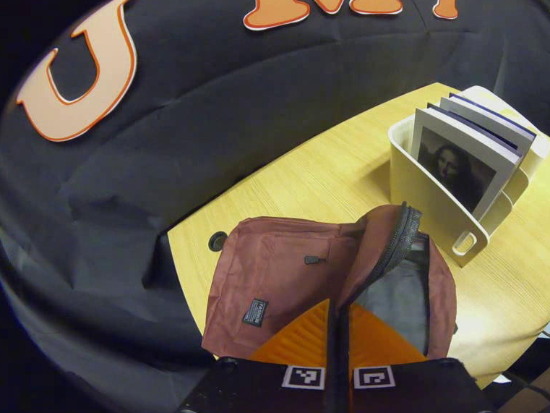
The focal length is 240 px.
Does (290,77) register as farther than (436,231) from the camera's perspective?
Yes

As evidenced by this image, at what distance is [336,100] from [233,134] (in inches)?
10.81

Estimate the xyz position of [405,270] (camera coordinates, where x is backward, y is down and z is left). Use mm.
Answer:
(-310, 118, -202)

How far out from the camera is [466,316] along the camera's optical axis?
0.243 meters

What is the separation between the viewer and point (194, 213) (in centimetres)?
60.1

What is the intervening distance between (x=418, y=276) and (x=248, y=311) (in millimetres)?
279

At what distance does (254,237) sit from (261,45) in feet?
1.250

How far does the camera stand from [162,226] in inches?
22.06

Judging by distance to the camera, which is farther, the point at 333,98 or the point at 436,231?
the point at 333,98

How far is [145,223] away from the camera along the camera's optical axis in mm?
518

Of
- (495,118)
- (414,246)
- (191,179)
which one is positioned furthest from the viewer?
(191,179)

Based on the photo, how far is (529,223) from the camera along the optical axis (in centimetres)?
26.1

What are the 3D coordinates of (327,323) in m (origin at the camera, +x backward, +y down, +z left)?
(-0.106, 0.071, -0.024)

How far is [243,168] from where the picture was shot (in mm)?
561

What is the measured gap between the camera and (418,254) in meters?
0.305

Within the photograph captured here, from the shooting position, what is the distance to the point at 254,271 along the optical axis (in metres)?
0.361

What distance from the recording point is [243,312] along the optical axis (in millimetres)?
327

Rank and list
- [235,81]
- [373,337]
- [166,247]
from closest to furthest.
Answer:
[373,337]
[235,81]
[166,247]

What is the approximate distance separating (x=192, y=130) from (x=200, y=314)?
0.411 meters

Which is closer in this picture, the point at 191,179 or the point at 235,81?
the point at 235,81

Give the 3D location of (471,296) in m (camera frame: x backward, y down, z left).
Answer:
(-0.258, 0.180, -0.322)

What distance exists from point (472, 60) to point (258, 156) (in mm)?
1045

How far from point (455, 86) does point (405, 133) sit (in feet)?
2.732
